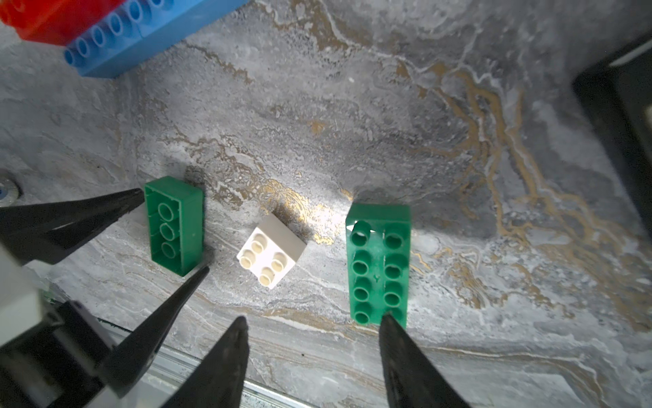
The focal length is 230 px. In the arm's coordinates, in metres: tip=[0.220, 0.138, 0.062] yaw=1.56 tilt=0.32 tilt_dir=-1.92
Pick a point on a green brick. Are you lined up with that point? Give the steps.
Green brick: pixel (173, 200)
Spot straight below the gripper: (345, 251)
Offset right in the picture ≈ -0.122 m
Offset up in the picture ≈ 0.022 m
Picture right, in the arm's axes = (cos(yaw), sin(yaw)) = (cos(1.56), sin(1.56)) = (0.011, 1.000)
Picture up, in the arm's axes = (-sin(yaw), cos(yaw)) = (-1.000, 0.011)
Move = offset right × picture right + offset up × picture up = -0.122 × (0.011, 1.000) + 0.022 × (-1.000, 0.011) = (-0.023, -0.122) m
New position = tip + move = (0.220, 0.138) + (-0.023, -0.122) = (0.197, 0.016) m
Length of the move = √((-0.023)² + (-0.122)²) = 0.124 m
Lined up (within 0.02 m)? 0.124 ≥ 0.02, so no
